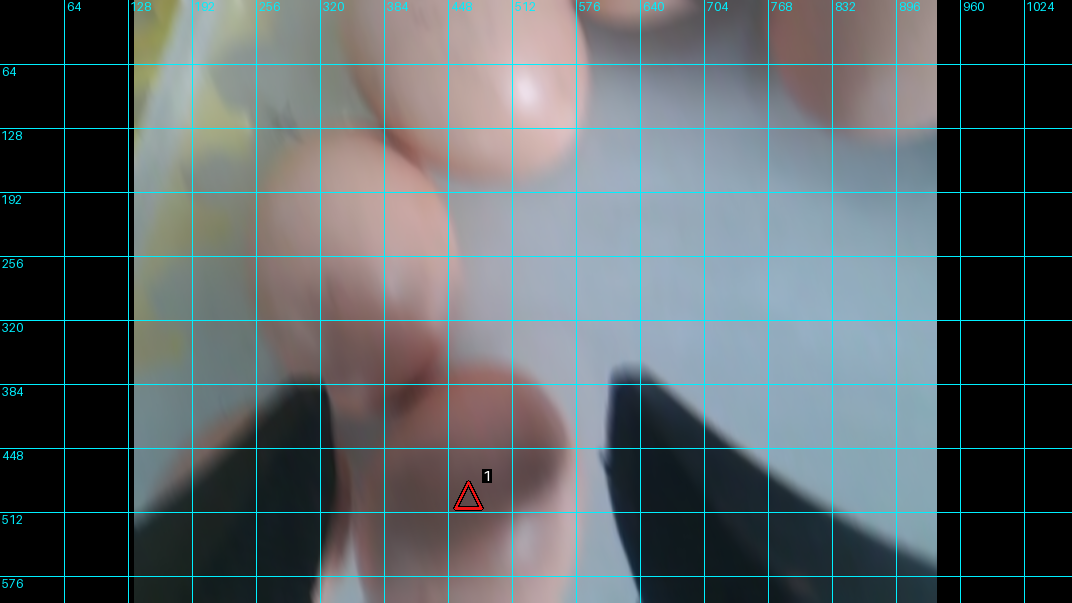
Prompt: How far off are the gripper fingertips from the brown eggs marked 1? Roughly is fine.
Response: 13 millimeters

